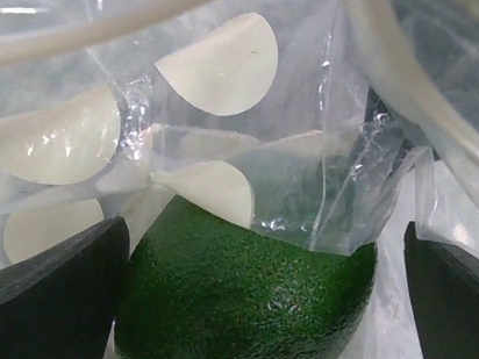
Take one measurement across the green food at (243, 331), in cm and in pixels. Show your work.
Physical size ~ 5.8 cm
Endpoints: (120, 302), (338, 355)
Size in the image = sqrt((338 - 120)**2 + (355 - 302)**2) = 224 px
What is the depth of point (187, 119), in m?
0.159
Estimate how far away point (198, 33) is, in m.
0.187
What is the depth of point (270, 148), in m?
0.139
